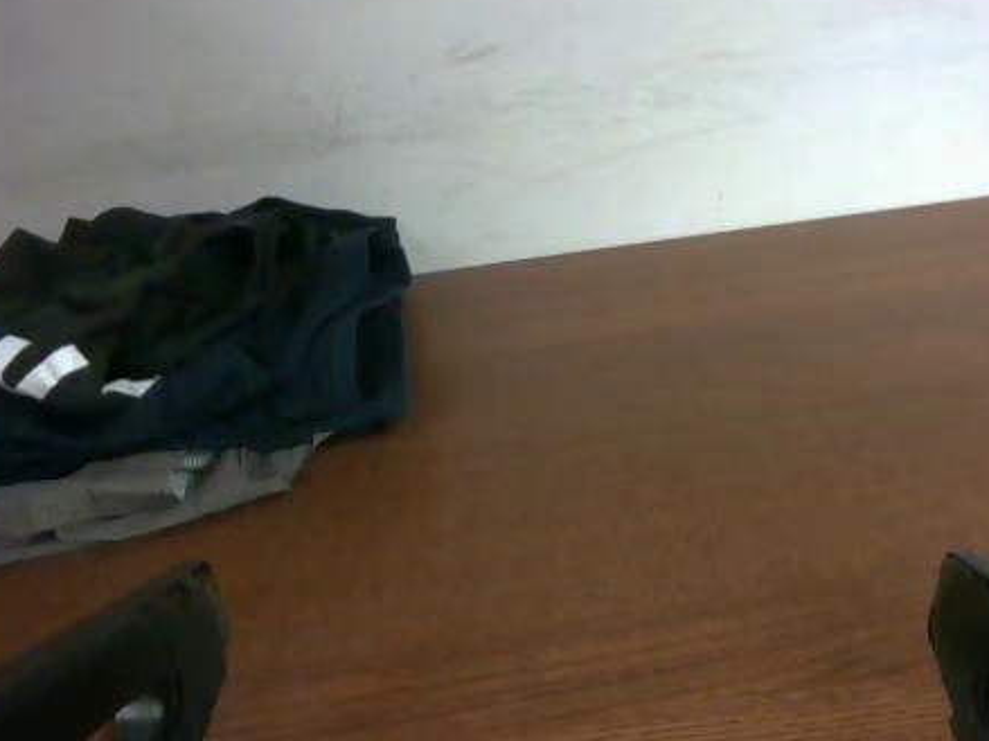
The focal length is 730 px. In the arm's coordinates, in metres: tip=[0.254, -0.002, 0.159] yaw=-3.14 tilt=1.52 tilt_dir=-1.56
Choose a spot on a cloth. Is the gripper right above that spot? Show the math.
Cloth: pixel (217, 323)
Spot straight below the gripper: below the image
Gap right in the image ≈ -0.210 m
Gap up in the image ≈ 0.279 m
Image right, in the arm's axes = (cos(yaw), sin(yaw)) = (cos(-3.14), sin(-3.14)) = (-1.000, -0.002)
Image up, in the arm's axes = (-sin(yaw), cos(yaw)) = (0.002, -1.000)
Move = gap right · image right + gap up · image up = -0.210 · (-1.000, -0.002) + 0.279 · (0.002, -1.000) = (0.211, -0.279) m
New position = tip + move = (0.254, -0.002) + (0.211, -0.279) = (0.465, -0.281) m
Distance to move = √(0.211² + (-0.279)²) = 0.350 m
Lined up (within 0.02 m)? 0.350 ≥ 0.02, so no
